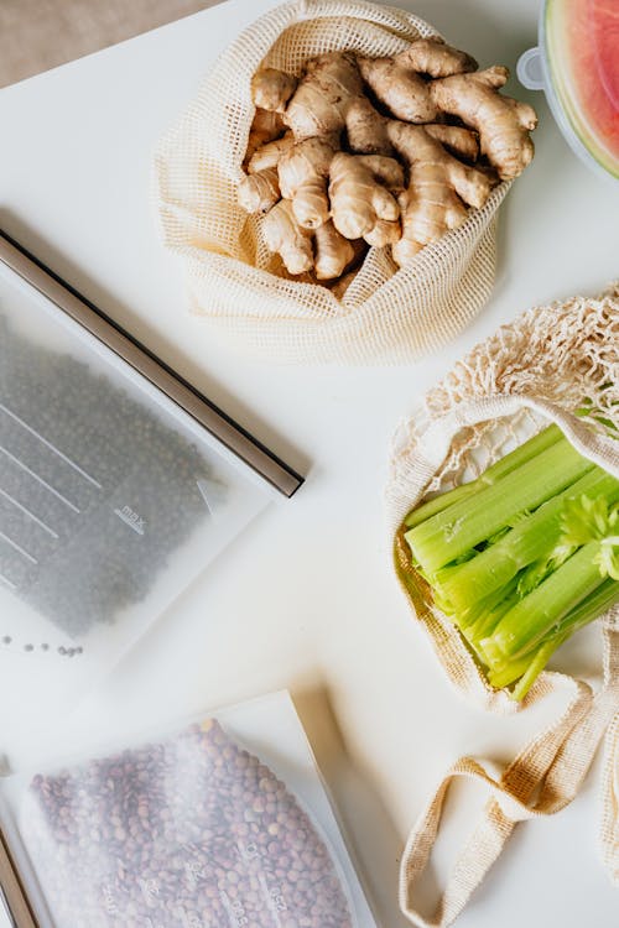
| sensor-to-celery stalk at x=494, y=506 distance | 99 cm |
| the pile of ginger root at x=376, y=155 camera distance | 95 cm |
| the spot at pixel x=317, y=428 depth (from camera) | 104 cm |
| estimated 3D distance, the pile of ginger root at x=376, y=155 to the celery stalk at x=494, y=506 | 24 cm |
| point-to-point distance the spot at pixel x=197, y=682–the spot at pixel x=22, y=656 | 12 cm |
